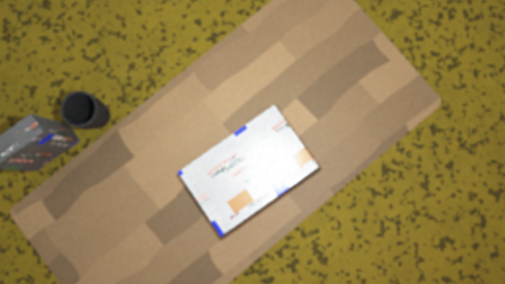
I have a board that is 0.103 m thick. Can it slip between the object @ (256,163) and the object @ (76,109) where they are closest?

yes

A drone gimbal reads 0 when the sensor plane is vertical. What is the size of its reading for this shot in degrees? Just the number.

84

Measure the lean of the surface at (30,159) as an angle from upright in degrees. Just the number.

0

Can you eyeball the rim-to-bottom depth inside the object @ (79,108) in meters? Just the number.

0.081

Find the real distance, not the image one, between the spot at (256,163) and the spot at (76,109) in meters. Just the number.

0.317

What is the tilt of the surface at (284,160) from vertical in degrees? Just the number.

90

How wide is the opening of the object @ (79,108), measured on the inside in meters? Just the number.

0.052

